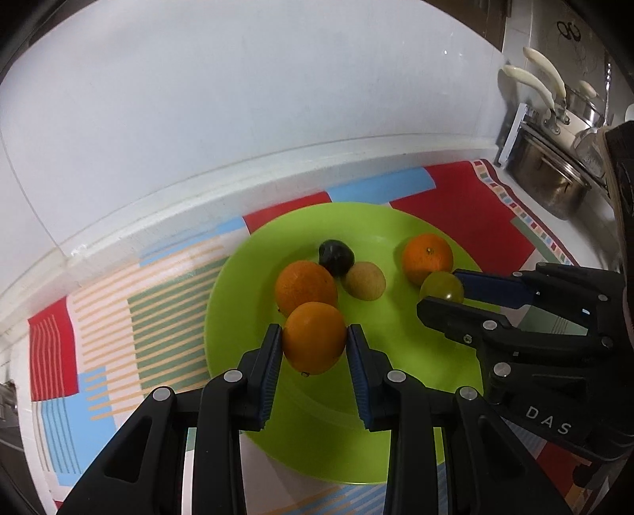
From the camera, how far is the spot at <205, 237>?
approximately 19.7 centimeters
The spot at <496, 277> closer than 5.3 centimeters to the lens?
no
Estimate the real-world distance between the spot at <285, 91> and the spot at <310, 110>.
approximately 3.3 centimeters
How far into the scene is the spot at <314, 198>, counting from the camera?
approximately 23.2 centimeters
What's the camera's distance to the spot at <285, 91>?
approximately 16.0 centimeters
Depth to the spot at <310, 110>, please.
approximately 18.5 centimeters
